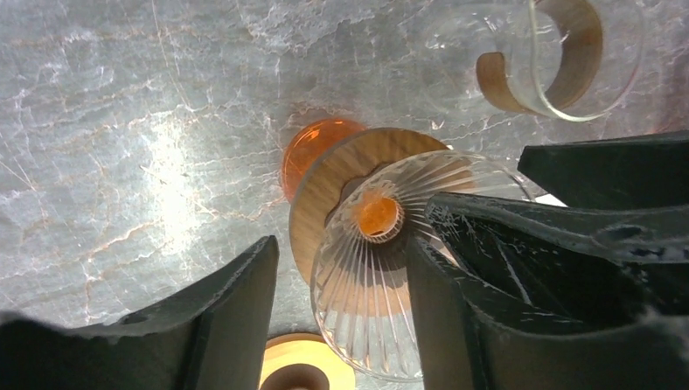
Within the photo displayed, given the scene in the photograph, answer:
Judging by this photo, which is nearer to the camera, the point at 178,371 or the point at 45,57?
the point at 178,371

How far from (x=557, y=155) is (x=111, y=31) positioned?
286 mm

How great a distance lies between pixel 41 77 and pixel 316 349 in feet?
0.998

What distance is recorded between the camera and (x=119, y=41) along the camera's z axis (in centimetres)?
26.1

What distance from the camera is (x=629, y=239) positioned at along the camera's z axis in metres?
0.079

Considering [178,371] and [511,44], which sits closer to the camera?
[178,371]

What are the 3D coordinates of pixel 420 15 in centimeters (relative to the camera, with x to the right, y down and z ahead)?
(6.1, -14.5, 30.3)

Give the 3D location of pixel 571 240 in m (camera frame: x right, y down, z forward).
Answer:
(0.054, 0.011, 0.090)

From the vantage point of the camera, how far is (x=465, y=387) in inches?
3.44

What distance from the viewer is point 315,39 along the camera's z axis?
0.952ft

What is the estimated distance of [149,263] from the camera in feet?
1.010

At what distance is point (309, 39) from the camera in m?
0.289

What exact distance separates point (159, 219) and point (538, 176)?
10.65 inches

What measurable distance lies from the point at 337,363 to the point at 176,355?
0.327 metres

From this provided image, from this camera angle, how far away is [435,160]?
175 mm

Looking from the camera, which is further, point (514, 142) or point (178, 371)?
point (514, 142)

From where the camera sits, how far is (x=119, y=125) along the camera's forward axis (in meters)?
0.276

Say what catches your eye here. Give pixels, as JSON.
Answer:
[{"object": "clear ribbed glass cone", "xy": [380, 275]}]
